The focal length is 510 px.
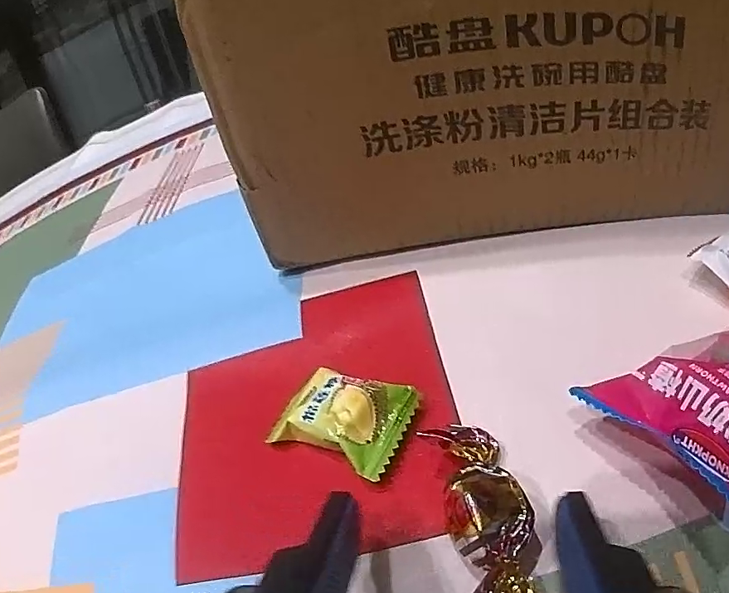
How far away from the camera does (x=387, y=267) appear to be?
0.684 ft

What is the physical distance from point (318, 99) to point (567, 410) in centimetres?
13.1

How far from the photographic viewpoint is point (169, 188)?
13.86 inches

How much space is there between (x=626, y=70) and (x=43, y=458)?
276 millimetres

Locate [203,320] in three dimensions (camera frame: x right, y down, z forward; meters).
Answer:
(-0.071, 0.009, 0.217)

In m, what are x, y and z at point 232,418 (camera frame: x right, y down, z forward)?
(-0.047, 0.041, 0.172)

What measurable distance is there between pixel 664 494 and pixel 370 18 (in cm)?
16.7

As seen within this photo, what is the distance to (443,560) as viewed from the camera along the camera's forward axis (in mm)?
117

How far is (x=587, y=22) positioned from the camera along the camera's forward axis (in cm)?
14.1

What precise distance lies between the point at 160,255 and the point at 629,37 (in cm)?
25.1

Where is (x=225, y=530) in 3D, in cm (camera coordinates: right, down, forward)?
(-4.4, 6.8, 13.9)

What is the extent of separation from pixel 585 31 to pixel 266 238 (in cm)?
14.4

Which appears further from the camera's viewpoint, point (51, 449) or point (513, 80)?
point (51, 449)

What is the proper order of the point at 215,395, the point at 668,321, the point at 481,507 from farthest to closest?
the point at 215,395, the point at 668,321, the point at 481,507

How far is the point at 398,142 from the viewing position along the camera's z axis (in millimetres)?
179

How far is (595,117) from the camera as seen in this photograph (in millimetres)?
165

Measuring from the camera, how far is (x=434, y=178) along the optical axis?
189 millimetres

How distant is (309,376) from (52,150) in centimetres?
72.9

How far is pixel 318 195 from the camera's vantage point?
0.639 ft

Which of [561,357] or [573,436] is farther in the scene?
[561,357]

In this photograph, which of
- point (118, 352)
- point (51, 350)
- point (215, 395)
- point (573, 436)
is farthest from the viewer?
point (51, 350)

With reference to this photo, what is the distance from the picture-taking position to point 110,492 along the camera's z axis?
0.161 metres
